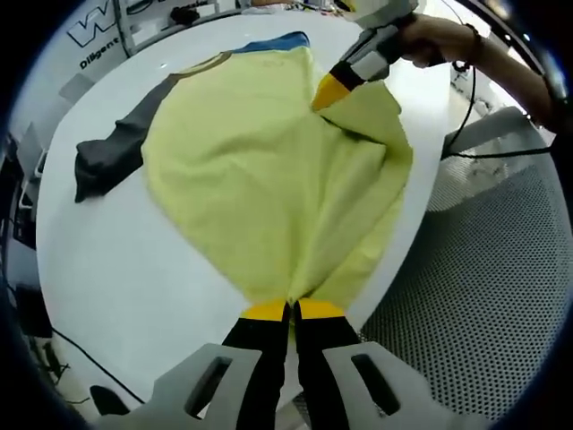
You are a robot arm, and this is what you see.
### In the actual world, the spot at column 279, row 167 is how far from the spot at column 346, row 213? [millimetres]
Straight line: 70 millimetres.

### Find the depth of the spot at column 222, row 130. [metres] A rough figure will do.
0.18 metres from the camera.

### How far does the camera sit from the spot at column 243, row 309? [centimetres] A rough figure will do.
That's 12 centimetres.

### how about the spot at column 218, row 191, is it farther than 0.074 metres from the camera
yes

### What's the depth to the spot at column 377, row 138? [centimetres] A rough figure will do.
I'd estimate 17 centimetres.

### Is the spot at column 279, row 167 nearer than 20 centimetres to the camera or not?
yes

